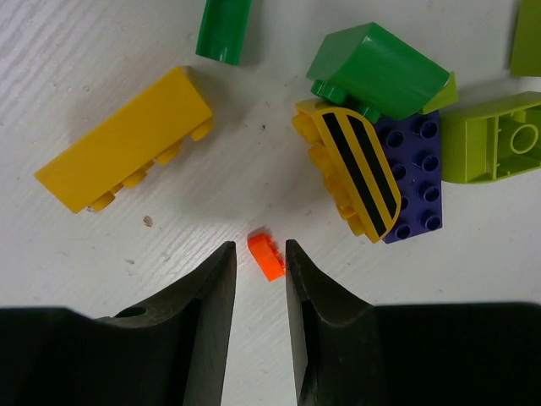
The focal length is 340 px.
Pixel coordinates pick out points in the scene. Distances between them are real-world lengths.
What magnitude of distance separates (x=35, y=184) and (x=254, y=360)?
0.495ft

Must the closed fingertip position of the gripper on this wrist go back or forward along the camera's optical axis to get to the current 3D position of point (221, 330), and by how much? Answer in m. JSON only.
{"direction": "back", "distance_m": 0.040}

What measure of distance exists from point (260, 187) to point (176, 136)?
55 millimetres

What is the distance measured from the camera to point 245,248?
172mm

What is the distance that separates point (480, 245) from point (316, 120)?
138 millimetres

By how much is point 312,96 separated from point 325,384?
119 mm

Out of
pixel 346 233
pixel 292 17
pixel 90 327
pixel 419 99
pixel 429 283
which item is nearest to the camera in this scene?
pixel 90 327

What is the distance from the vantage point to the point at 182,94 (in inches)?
4.37

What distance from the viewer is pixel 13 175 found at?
5.63 inches

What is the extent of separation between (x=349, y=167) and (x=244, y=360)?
5.49 inches

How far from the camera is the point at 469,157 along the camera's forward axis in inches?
5.87

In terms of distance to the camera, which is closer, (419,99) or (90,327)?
(90,327)

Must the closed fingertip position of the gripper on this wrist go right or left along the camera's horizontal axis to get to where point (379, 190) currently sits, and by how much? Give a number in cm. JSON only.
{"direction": "right", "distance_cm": 4.9}

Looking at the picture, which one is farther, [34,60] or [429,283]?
[429,283]

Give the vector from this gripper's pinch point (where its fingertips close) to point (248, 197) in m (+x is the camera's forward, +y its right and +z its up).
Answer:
(0.012, -0.006, 0.023)

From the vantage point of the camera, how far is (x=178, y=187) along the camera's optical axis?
15.5 cm

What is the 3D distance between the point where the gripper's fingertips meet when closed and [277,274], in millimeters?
29

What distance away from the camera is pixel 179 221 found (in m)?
0.16

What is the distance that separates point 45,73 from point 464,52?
17.7cm

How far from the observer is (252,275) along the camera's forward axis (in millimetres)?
179

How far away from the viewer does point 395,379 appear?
3.0 cm

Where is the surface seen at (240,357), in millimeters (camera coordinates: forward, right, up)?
(201, -19, -92)

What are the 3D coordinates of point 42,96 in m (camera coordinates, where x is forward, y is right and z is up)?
(0.133, -0.092, 0.044)

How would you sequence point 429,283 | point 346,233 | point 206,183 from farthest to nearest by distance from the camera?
1. point 429,283
2. point 346,233
3. point 206,183

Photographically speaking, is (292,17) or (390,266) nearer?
(292,17)

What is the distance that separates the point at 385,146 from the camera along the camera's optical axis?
150 mm

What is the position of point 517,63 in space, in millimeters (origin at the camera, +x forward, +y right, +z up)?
(146, 109, 63)
